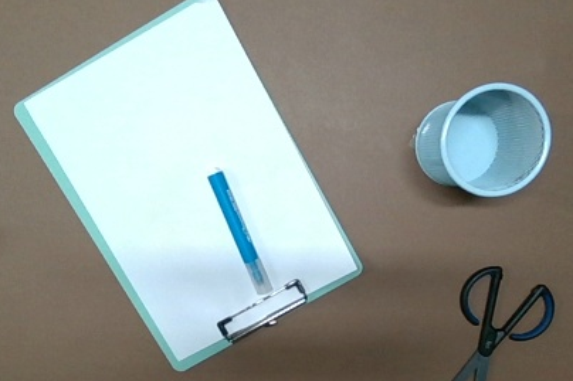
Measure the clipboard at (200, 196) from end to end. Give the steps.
Physical size ≈ 30.7 cm
Edges: (110, 47), (274, 320)
Apparent size = √((274 − 110)² + (320 − 47)²) = 318 px
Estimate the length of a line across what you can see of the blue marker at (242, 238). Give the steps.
Physical size ≈ 12.7 cm
Edges: (214, 173), (265, 292)
Apparent size = √((265 − 214)² + (292 − 173)²) = 129 px
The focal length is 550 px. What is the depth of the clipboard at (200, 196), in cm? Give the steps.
Depth = focal length × physical size ÷ apparent size = 550 × 30.7 ÷ 318 = 53.1 cm
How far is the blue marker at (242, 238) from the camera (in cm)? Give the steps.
Depth = focal length × physical size ÷ apparent size = 550 × 12.7 ÷ 129 = 54.1 cm
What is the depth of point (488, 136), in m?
0.527
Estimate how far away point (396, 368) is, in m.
0.572
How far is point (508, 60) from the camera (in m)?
0.521
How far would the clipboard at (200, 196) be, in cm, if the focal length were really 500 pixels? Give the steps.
Depth = focal length × physical size ÷ apparent size = 500 × 30.7 ÷ 318 = 48.3 cm
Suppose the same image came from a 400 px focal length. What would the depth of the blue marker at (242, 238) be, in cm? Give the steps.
Depth = focal length × physical size ÷ apparent size = 400 × 12.7 ÷ 129 = 39.4 cm
